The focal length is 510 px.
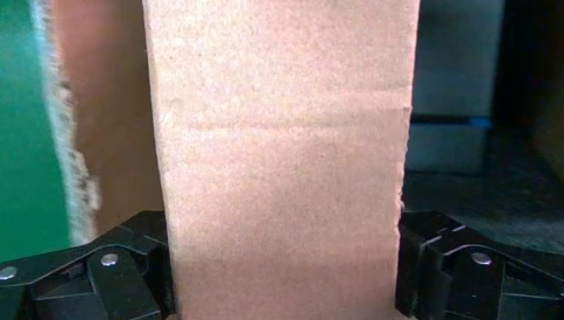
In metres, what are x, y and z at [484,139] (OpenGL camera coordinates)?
(0.163, 0.016, -0.425)

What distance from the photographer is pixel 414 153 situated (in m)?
0.43

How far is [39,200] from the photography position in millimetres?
1125

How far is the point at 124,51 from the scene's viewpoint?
10.77 inches

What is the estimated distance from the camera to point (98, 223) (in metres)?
0.25

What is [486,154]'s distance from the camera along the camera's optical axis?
435mm

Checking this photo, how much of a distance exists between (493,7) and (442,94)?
76 millimetres

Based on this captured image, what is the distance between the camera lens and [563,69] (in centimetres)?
42.4

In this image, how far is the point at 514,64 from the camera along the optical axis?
51.6 centimetres

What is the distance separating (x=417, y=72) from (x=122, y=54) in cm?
25.6

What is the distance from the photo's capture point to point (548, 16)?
446 mm

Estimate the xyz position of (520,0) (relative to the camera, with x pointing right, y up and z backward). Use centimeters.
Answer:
(22.4, 15.0, -49.8)

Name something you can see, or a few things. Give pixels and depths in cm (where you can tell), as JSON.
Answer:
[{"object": "small box", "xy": [286, 180]}, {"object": "foam", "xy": [495, 197], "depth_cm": 39.6}]

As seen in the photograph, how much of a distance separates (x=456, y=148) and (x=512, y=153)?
73 millimetres
